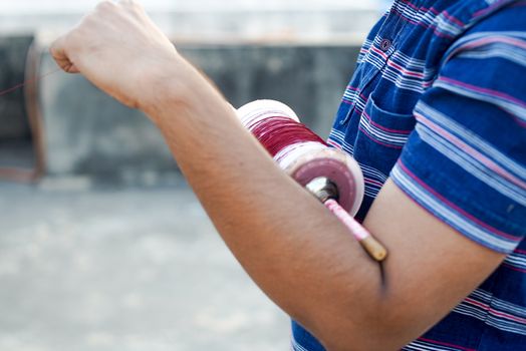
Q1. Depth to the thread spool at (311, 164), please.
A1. Approximately 1.21 meters.

